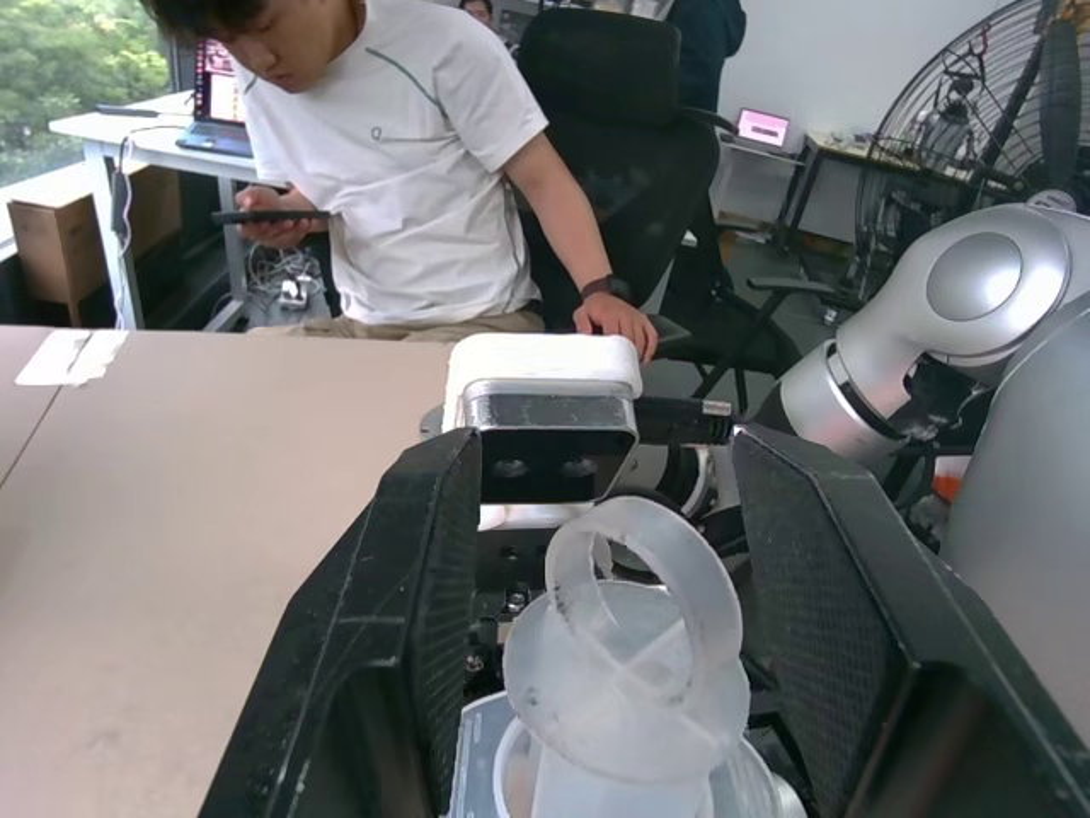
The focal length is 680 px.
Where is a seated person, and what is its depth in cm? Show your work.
Pixel: (394, 162)
Edges: (266, 245), (539, 106)
Size in pixels = sqrt((539 - 266)^2 + (245 - 106)^2) = 306 px
Actual size ≈ 44.2 cm
Distance from the camera = focal length * actual size / size in pixels = 680 * 44.2 / 306 = 98.2 cm
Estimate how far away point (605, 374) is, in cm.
15.1
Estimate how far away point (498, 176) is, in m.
1.040
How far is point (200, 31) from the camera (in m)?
0.833
